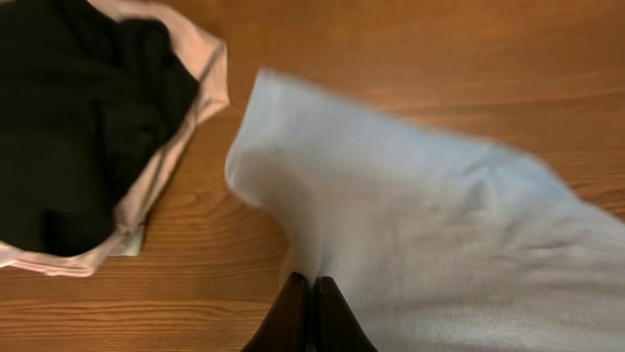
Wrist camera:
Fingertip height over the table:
0.265 m
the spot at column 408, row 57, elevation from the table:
0.000 m
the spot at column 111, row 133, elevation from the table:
0.113 m
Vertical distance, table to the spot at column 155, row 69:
0.089 m
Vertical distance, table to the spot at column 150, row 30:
0.092 m
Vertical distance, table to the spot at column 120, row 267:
0.000 m
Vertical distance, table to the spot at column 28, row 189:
0.136 m
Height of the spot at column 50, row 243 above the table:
0.132 m
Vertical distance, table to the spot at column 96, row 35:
0.121 m
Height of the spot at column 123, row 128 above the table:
0.113 m
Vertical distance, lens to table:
0.362 m
